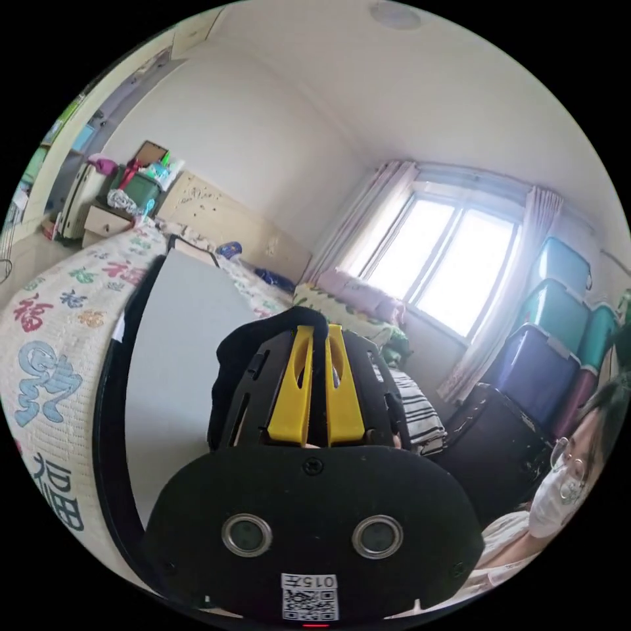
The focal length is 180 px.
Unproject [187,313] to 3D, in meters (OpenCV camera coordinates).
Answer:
(-0.532, -0.037, 0.640)

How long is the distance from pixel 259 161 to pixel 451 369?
3685mm

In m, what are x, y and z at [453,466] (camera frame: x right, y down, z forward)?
(0.802, 0.856, 0.723)

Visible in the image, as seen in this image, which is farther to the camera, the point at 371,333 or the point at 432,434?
the point at 371,333

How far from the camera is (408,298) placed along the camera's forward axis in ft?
7.709

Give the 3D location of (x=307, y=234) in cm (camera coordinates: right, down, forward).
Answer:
(-21.6, -160.6, 314.1)

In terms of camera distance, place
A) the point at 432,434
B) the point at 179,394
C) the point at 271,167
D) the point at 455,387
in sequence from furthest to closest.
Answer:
the point at 271,167
the point at 455,387
the point at 432,434
the point at 179,394

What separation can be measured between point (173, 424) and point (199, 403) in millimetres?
92

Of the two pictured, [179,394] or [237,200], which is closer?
[179,394]

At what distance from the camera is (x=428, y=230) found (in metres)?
2.382

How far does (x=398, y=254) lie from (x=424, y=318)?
4.192ft

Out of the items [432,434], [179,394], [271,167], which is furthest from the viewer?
[271,167]

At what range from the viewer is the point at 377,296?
5.358 feet

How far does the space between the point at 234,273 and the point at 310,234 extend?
6.179 feet

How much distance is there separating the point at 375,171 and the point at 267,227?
7.993 ft

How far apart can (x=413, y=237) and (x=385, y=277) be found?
0.811 meters

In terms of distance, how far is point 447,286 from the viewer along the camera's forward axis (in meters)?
2.023

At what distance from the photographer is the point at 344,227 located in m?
2.839

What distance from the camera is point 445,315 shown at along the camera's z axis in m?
1.961

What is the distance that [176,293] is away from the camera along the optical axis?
70.8cm

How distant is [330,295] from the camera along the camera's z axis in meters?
1.959

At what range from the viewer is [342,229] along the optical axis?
2.859 meters

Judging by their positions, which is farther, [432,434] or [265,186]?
[265,186]
